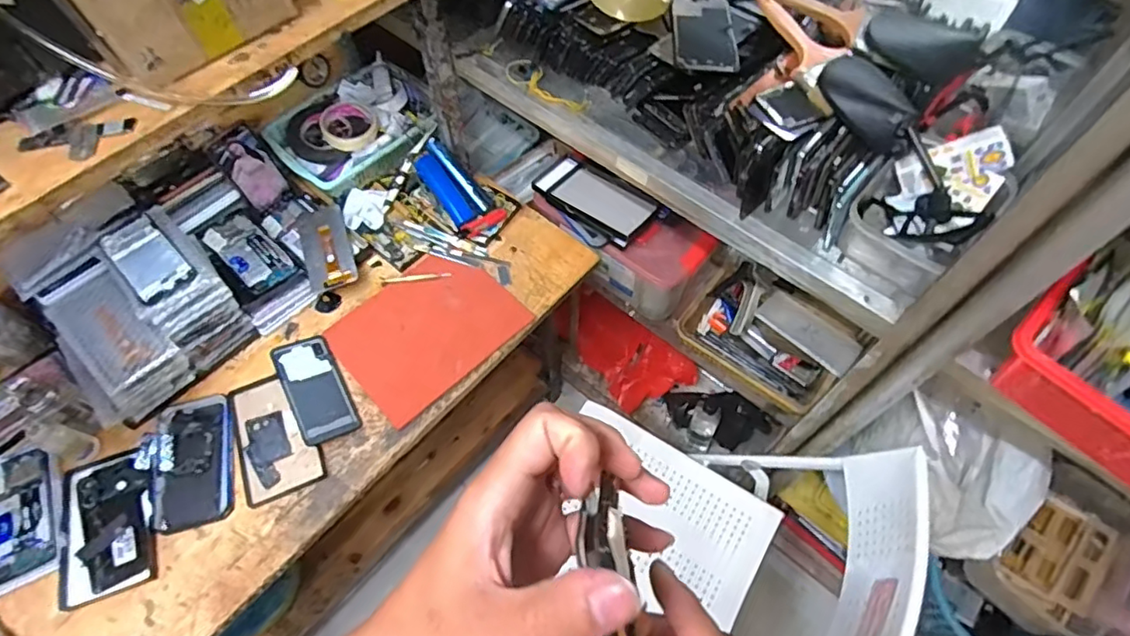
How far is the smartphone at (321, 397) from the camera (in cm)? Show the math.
Opposite edges: (296, 342), (335, 438)
Real size parallel to the image plane ≈ 14.7 cm
Apparent size = √((335 − 296)² + (438 − 342)²) = 104 px
Focal length ≈ 590 px
Depth = focal length × real size ÷ apparent size = 590 × 14.7 ÷ 104 = 83.4 cm
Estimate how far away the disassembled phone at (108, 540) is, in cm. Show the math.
Opposite edges: (100, 461), (108, 595)
Real size parallel to the image plane ≈ 17.0 cm
Apparent size = √((108 − 100)² + (595 − 461)²) = 134 px
Depth = focal length × real size ÷ apparent size = 590 × 17.0 ÷ 134 = 74.9 cm
